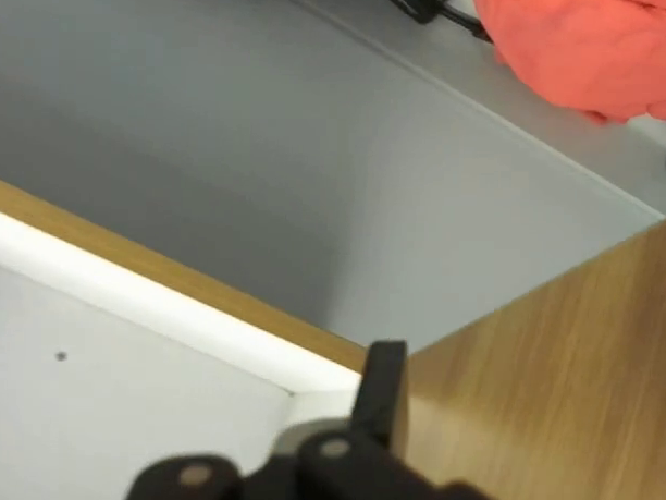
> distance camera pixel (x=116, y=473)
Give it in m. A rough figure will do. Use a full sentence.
Pixel (x=116, y=473) lies at roughly 0.78 m from the camera.
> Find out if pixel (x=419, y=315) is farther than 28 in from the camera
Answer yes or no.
yes
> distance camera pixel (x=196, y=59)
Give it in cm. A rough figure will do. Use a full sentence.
Seen from the camera, pixel (x=196, y=59) lies at a depth of 90 cm.
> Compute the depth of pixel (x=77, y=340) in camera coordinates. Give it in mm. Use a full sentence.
The distance between the lens and pixel (x=77, y=340) is 785 mm.
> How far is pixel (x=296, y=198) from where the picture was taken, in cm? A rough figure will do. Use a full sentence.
The distance between the lens and pixel (x=296, y=198) is 90 cm.
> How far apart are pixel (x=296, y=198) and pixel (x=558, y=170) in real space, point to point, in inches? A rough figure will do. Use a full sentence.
Pixel (x=558, y=170) lies at a distance from pixel (x=296, y=198) of about 13 in.
